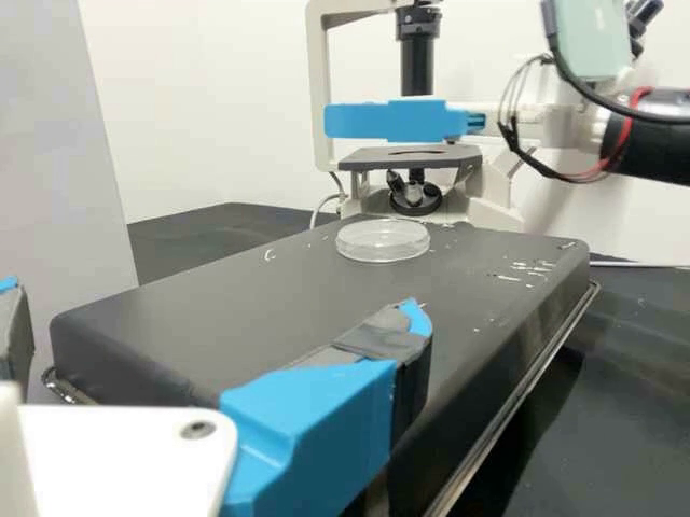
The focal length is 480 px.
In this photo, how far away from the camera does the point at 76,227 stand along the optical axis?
12.88 inches

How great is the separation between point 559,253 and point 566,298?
0.04 metres

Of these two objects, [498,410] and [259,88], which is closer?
[498,410]

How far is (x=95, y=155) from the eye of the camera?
0.33 metres

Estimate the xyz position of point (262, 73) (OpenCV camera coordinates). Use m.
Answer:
(-0.165, -0.385, 0.999)

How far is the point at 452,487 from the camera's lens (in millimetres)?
214

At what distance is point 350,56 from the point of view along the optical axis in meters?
0.88

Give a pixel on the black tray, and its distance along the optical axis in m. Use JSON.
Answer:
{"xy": [217, 312], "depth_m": 0.287}

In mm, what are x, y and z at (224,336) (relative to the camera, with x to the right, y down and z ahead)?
(-63, 41, 258)

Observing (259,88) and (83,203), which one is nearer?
(83,203)

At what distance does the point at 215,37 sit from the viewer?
1038mm

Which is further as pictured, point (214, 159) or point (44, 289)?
point (214, 159)

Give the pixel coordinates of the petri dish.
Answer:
[383, 240]

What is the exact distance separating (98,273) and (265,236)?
1.622 feet

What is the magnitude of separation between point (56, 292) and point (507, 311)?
0.941 feet

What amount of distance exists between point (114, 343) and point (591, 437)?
0.29 meters

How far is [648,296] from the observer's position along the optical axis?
51.4 centimetres

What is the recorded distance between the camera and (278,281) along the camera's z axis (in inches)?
13.35

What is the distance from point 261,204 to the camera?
110.9 centimetres
